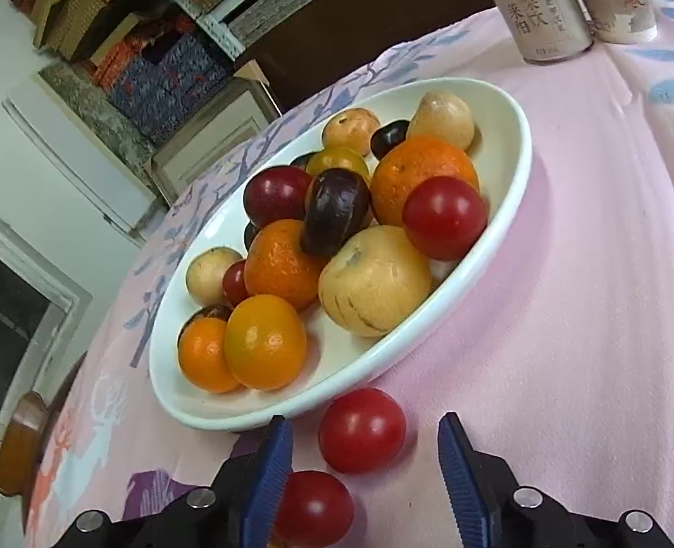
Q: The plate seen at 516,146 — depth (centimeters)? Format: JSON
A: {"result_cm": 13.9}
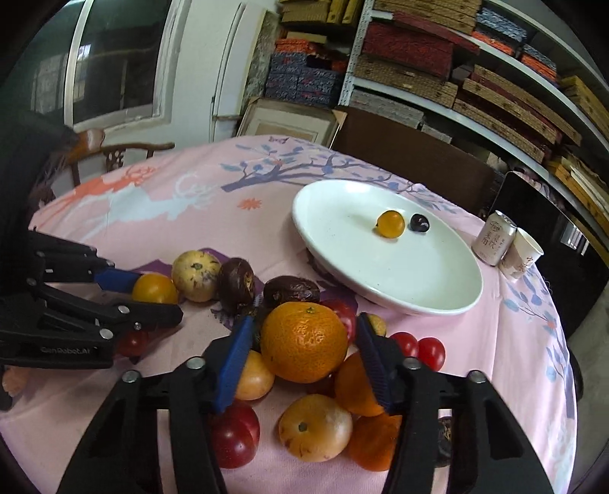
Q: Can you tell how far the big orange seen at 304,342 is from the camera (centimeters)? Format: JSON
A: {"result_cm": 10.3}
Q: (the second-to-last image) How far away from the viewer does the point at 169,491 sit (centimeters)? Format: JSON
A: {"result_cm": 18.8}
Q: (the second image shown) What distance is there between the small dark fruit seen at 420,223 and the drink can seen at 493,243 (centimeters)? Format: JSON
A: {"result_cm": 15.9}
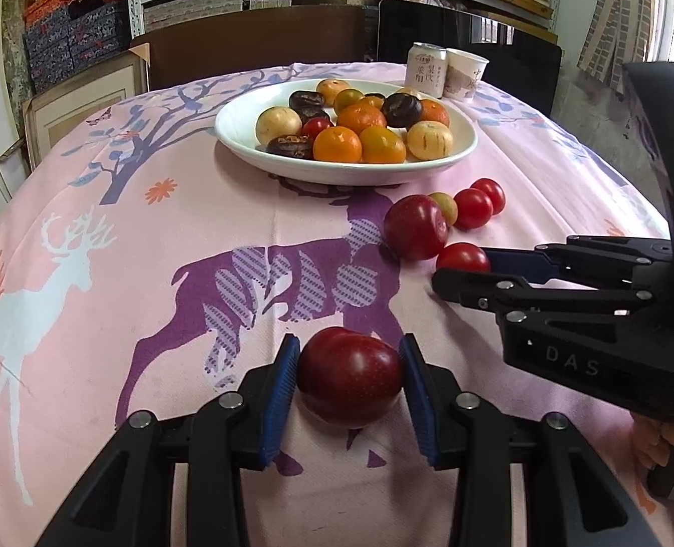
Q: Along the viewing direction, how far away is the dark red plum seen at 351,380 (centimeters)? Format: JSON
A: {"result_cm": 9.7}
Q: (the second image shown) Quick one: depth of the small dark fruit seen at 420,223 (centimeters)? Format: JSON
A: {"result_cm": 32.5}
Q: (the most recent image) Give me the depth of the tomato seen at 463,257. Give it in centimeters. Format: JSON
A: {"result_cm": 15.8}
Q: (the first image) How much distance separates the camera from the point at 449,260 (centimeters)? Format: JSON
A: {"result_cm": 12.7}
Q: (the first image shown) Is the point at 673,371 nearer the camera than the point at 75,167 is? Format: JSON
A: {"result": true}
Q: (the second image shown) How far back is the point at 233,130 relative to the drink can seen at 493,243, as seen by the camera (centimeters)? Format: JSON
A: {"result_cm": 105.3}
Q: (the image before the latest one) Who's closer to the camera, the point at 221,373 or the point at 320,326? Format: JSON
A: {"result": "point at 221,373"}
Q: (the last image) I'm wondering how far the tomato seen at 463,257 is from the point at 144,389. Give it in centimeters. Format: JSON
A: {"result_cm": 18.1}
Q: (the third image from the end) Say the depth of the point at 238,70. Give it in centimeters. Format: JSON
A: {"result_cm": 106.6}
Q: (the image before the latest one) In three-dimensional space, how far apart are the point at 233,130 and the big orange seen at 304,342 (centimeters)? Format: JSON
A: {"result_cm": 163.8}
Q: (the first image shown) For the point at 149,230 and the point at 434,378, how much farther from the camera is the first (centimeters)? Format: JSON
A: {"result_cm": 132.1}
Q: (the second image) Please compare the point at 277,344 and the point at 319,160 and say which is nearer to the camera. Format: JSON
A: {"result": "point at 277,344"}
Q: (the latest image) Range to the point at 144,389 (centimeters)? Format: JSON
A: {"result_cm": 12.5}
